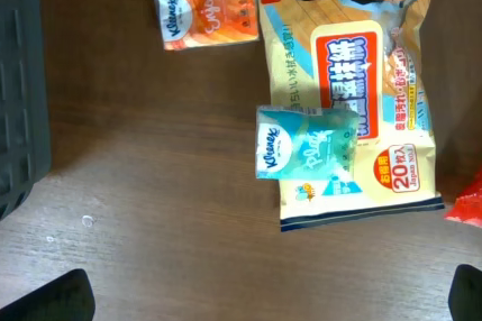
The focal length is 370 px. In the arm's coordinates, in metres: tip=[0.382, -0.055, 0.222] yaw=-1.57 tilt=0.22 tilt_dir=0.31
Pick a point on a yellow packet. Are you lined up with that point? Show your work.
Yellow packet: at (344, 5)
Where the gripper would land: (288, 147)
Offset right in the picture ≈ 0.036 m
Offset up in the picture ≈ 0.098 m
Picture right, in the arm's axes = (cos(yaw), sin(yaw)) = (cos(-1.57), sin(-1.57)) = (0.001, -1.000)
Picture up, in the arm's axes = (-sin(yaw), cos(yaw)) = (1.000, 0.001)
Move = offset right · picture right + offset up · picture up = 0.036 · (0.001, -1.000) + 0.098 · (1.000, 0.001) = (0.098, -0.036) m
Goal = tip + move = (0.382, -0.055) + (0.098, -0.036) = (0.480, -0.091) m
Length of the move = √(0.098² + (-0.036)²) = 0.104 m
Lined up (within 0.02 m)? 0.104 ≥ 0.02, so no
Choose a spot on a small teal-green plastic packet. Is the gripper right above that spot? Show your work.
Small teal-green plastic packet: at (307, 136)
Where the gripper would land: (288, 147)
Offset right in the picture ≈ 0.013 m
Offset up in the picture ≈ 0.008 m
Picture right, in the arm's axes = (cos(yaw), sin(yaw)) = (cos(-1.57), sin(-1.57)) = (0.001, -1.000)
Picture up, in the arm's axes = (-sin(yaw), cos(yaw)) = (1.000, 0.001)
Move = offset right · picture right + offset up · picture up = 0.013 · (0.001, -1.000) + 0.008 · (1.000, 0.001) = (0.008, -0.013) m
Goal = tip + move = (0.382, -0.055) + (0.008, -0.013) = (0.390, -0.068) m
Length of the move = √(0.008² + (-0.013)²) = 0.015 m
Lined up (within 0.02 m)? 0.015 < 0.02, so yes
